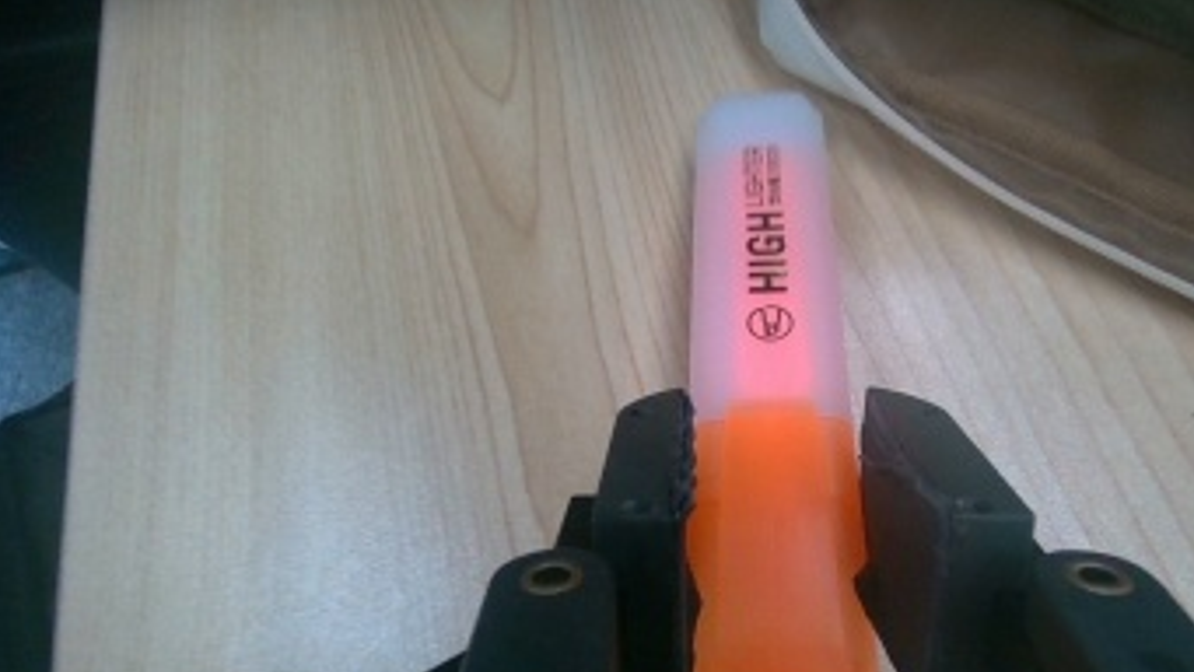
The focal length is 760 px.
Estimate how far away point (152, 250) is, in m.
0.17
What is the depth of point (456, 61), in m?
0.18
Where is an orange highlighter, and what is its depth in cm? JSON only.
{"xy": [786, 638], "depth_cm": 7.2}
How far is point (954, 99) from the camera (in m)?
0.15
